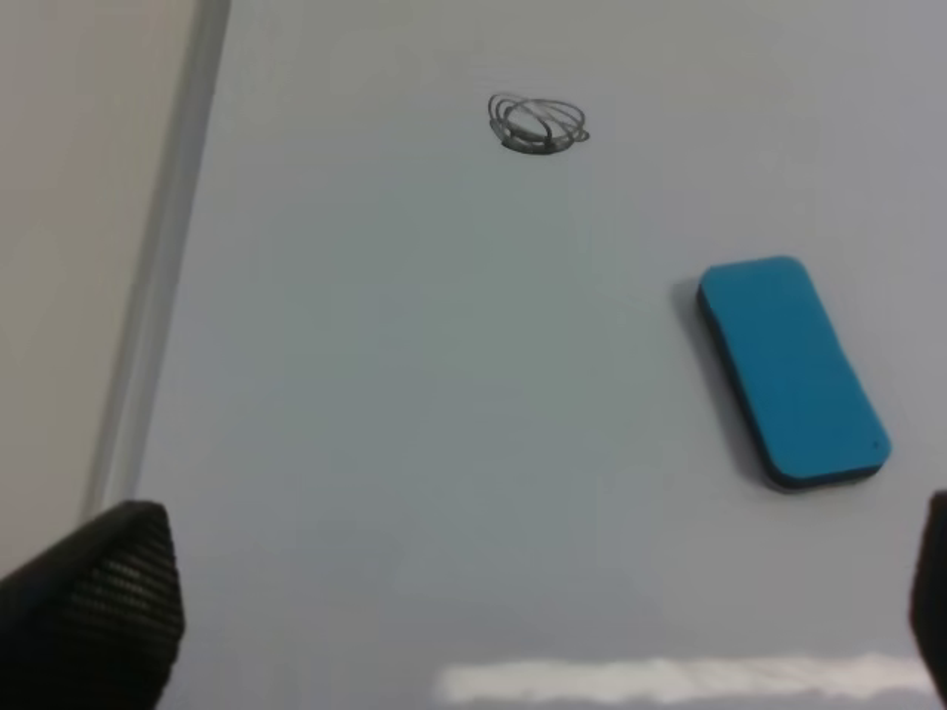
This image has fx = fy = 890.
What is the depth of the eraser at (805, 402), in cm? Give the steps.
True size ≈ 13.0 cm
Opposite edges: (749, 260), (837, 483)
Size in the image = sqrt((837 - 749)^2 + (483 - 260)^2) = 240 px
Depth = focal length * true size / size in the image = 890 * 13.0 / 240 = 48.2 cm
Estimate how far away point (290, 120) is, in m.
0.589
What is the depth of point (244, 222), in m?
0.548
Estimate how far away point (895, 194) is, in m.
0.533
